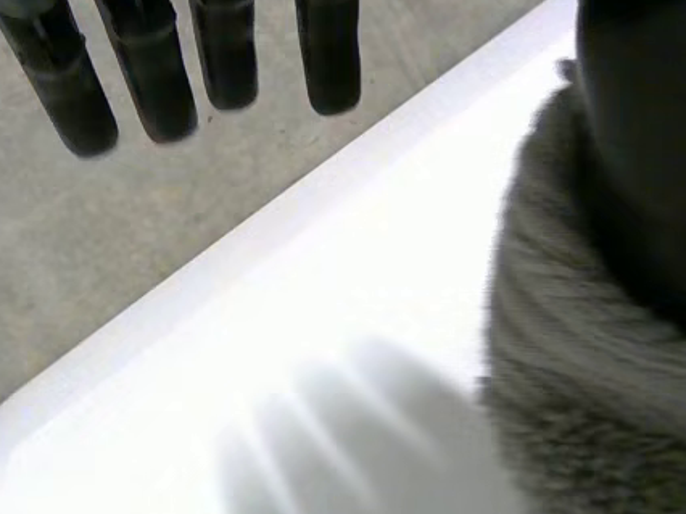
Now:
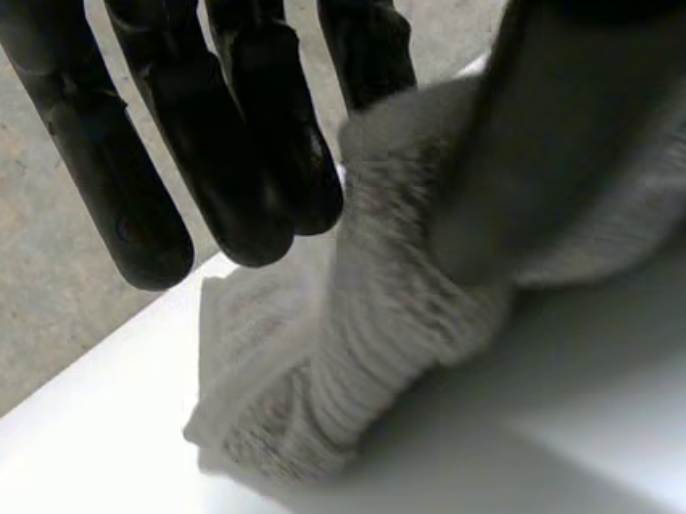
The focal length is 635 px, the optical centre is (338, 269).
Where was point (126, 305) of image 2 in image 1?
[201, 236]
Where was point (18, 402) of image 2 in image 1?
[101, 324]
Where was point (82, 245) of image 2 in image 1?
[161, 177]
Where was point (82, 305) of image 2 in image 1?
[160, 234]
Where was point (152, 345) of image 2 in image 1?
[233, 273]
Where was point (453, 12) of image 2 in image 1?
out of view
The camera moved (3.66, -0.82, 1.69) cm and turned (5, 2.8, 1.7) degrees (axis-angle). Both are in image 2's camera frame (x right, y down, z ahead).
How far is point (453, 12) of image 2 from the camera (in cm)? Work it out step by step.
Same point in image 1: out of view, so can't triangulate
Estimated depth ≈ 70.7 cm
